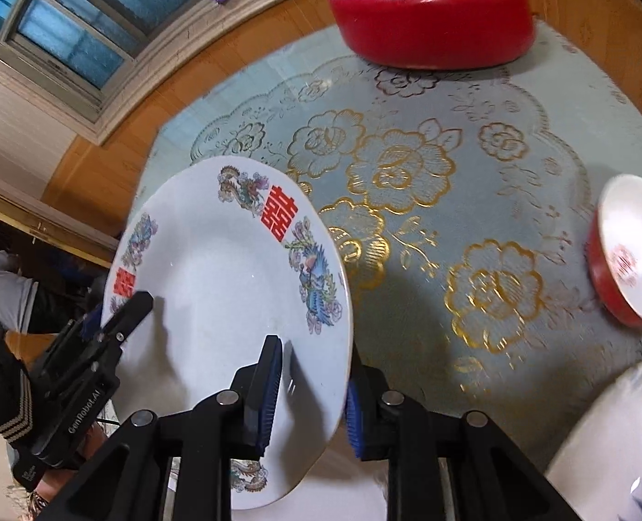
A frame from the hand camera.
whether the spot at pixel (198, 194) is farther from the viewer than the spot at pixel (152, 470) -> Yes.
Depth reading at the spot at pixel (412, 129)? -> 28.4 centimetres.
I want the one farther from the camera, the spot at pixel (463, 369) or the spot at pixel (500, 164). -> The spot at pixel (500, 164).
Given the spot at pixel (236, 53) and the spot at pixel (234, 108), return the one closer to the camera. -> The spot at pixel (234, 108).
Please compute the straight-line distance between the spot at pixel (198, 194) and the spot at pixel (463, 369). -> 22.2 centimetres.
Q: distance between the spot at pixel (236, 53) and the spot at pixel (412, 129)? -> 114.0 centimetres.
